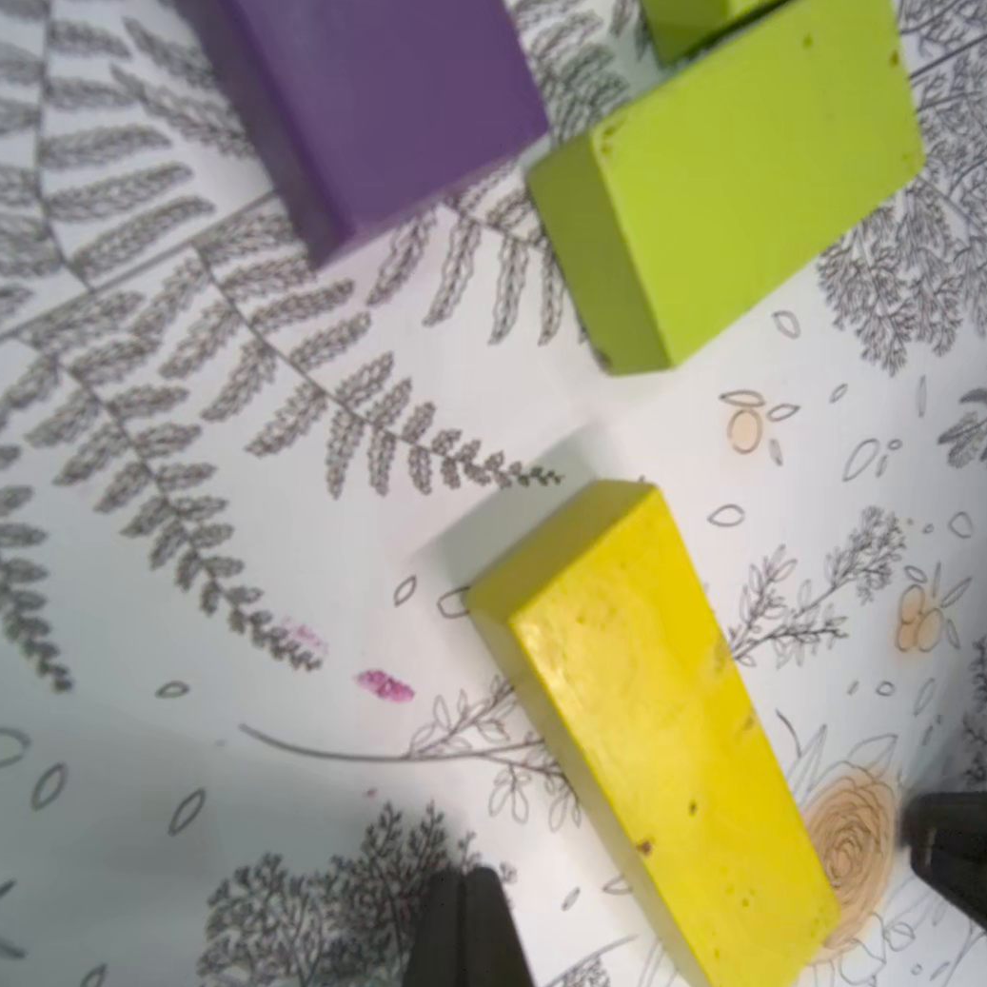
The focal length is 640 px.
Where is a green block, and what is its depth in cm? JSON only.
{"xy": [721, 180], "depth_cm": 8.4}
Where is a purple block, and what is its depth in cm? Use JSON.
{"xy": [372, 66], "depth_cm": 6.4}
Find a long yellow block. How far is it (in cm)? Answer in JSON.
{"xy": [594, 621], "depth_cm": 8.3}
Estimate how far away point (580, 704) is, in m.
0.083
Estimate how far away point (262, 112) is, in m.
0.066
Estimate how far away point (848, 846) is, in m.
0.139
